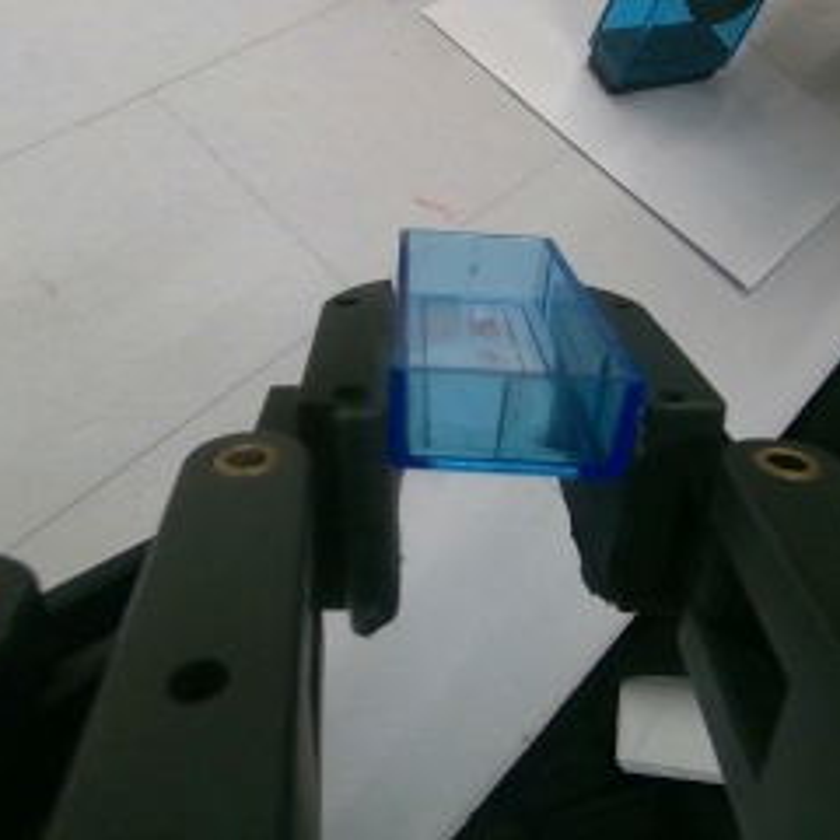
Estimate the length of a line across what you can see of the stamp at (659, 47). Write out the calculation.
Real size: about 5.3 cm
Edge pixels: (589, 47), (736, 47)
Apparent size = 736 - 589 = 147 px
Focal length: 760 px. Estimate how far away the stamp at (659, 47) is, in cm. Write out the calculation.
Distance = focal length * real size / apparent size = 760 * 5.3 / 147 = 27.4 cm
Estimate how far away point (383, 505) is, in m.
0.09
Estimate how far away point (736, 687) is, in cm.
7.8
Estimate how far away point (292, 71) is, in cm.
24.0
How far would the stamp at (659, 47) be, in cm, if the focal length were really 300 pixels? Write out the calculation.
Distance = focal length * real size / apparent size = 300 * 5.3 / 147 = 10.8 cm
